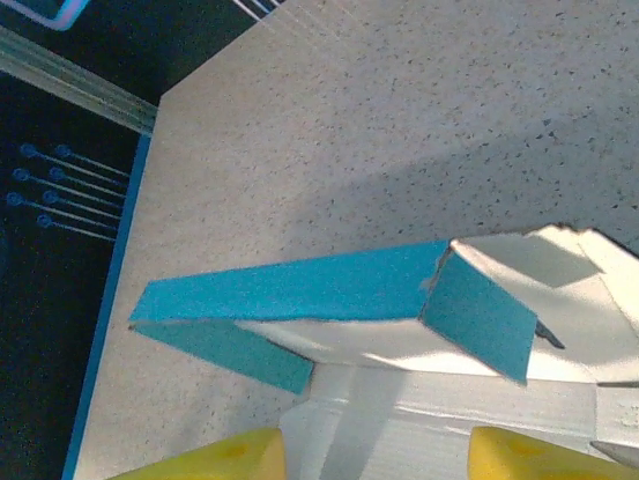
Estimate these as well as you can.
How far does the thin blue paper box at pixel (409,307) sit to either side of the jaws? 0.9 cm right
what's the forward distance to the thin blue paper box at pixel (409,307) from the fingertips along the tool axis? approx. 3.3 cm
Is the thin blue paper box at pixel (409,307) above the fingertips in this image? yes
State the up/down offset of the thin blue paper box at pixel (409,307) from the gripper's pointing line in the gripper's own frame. 1.5 cm up
